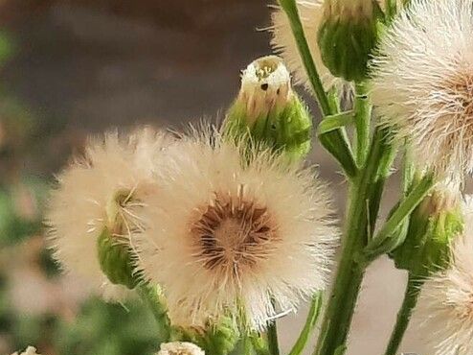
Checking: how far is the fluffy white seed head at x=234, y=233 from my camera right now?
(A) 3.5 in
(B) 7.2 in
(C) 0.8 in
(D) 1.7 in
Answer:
A
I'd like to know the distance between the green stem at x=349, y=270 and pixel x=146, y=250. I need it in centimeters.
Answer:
1.3 cm
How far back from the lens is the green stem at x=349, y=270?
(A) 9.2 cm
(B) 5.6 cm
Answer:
A
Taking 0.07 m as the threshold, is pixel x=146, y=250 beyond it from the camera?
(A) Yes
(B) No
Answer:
A
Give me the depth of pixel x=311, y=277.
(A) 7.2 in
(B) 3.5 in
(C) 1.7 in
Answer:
B
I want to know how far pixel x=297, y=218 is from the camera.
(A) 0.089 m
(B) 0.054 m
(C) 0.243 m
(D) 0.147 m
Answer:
A
